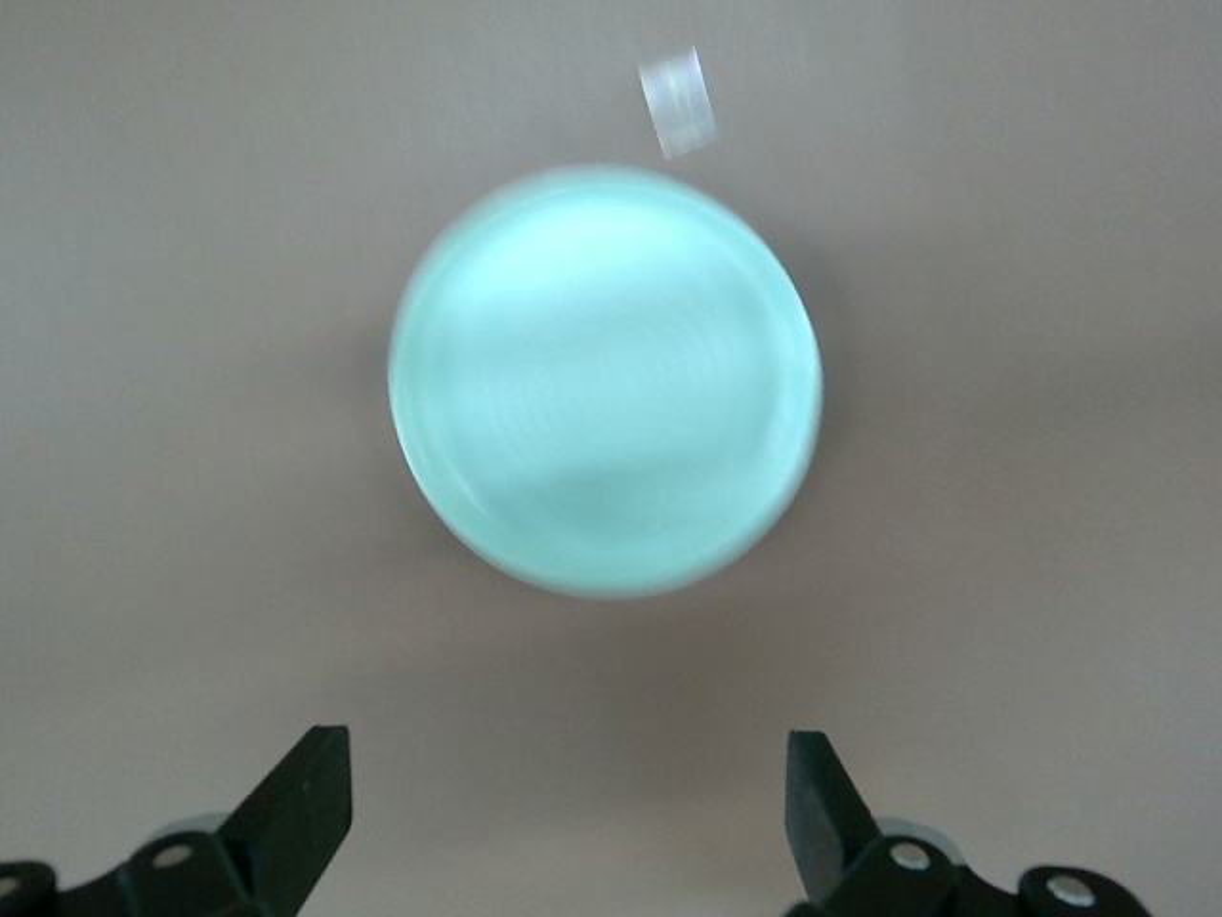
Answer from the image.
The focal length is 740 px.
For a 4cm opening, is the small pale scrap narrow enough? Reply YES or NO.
YES.

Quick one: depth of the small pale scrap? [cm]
28.8cm.

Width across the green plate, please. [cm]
18.5cm.

